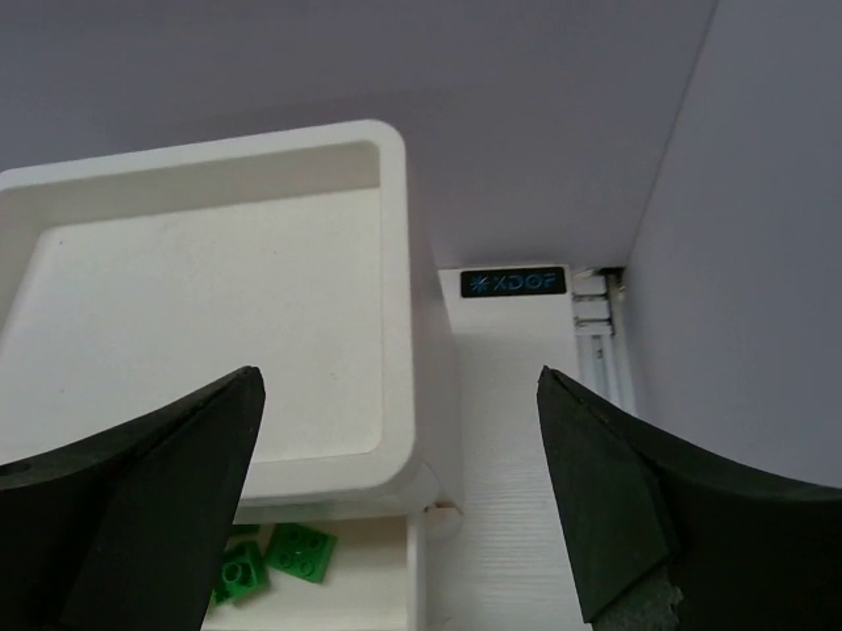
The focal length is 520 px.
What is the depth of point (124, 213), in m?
0.330
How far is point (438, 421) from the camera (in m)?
0.315
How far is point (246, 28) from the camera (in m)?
0.328
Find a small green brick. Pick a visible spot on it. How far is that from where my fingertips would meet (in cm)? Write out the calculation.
Where the fingertips would meet: pixel (399, 380), depth ≈ 14.9 cm
Small green brick: pixel (299, 551), depth ≈ 35.9 cm
Forward = object depth - fingertip depth = 35.9 - 14.9 = 21.0 cm
Right of the fingertips ≈ -7.9 cm
Down from the fingertips ≈ 14.4 cm
Total distance = √(forward² + right² + down²) = √(21.0² + (-7.9)² + 14.4²) = 26.7 cm
